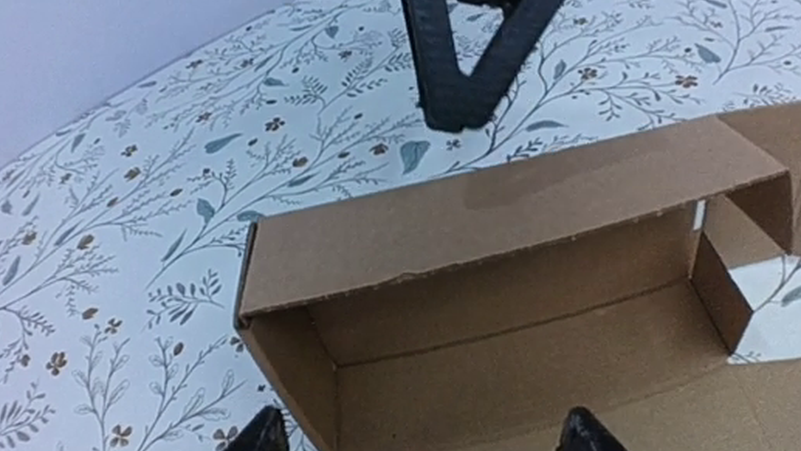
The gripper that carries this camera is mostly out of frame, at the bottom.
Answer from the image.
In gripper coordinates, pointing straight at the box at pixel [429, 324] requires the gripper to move down.
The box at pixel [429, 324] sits 13.1 cm from the gripper's fingertips.
